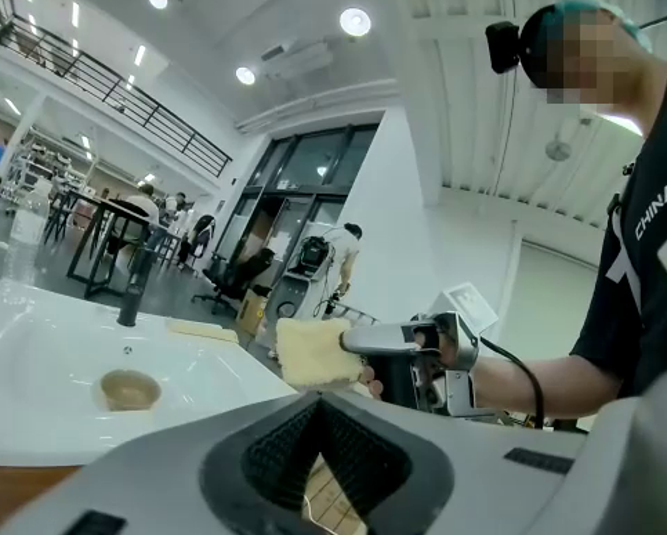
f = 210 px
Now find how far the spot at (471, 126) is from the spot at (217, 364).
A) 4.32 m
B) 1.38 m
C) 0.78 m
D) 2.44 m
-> D
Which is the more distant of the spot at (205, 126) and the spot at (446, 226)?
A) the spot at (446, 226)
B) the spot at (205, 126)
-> B
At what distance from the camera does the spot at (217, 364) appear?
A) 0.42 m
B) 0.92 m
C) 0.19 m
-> A
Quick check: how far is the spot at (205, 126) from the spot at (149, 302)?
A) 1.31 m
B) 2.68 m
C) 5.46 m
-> C
